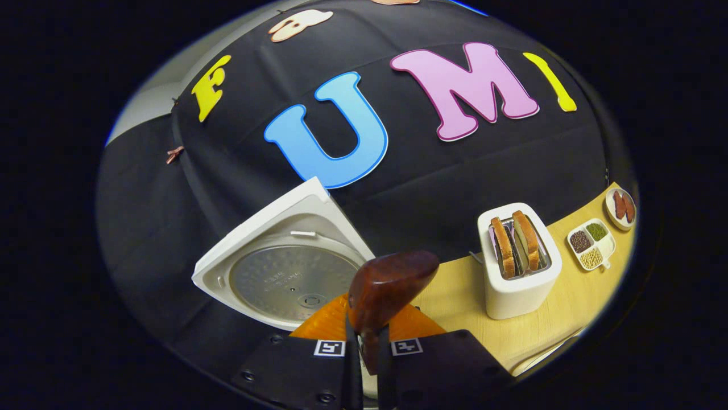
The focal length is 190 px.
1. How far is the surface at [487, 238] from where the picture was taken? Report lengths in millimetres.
271 mm
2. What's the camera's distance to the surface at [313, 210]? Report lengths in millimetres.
158 mm
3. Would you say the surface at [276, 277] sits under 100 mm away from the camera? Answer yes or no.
No
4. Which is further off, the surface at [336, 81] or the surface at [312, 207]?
The surface at [336, 81]
